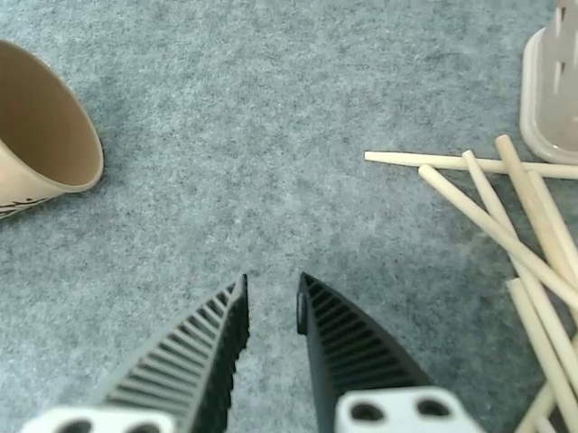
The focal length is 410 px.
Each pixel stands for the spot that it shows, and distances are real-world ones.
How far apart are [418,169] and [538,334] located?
0.244 ft

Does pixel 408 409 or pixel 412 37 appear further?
pixel 412 37

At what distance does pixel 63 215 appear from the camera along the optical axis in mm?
204

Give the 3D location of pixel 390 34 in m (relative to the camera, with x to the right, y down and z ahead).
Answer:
(0.053, -0.087, 0.199)

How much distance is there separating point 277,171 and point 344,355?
0.106m

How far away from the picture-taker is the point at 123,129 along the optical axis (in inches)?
8.34

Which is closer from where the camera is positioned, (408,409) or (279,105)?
(408,409)

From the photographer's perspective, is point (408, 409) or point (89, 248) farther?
point (89, 248)

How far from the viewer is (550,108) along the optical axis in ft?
0.520

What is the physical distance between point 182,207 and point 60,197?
2.65 inches

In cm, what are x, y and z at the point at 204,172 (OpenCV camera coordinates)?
(-3.7, -2.0, 19.5)

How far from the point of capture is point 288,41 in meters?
0.207

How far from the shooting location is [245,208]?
0.185m

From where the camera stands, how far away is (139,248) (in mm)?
191

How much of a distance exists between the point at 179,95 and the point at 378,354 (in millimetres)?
166

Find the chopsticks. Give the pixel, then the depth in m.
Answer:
(506, 217), 0.151 m

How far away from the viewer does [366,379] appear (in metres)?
0.090

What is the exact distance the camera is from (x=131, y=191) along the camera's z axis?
200 millimetres
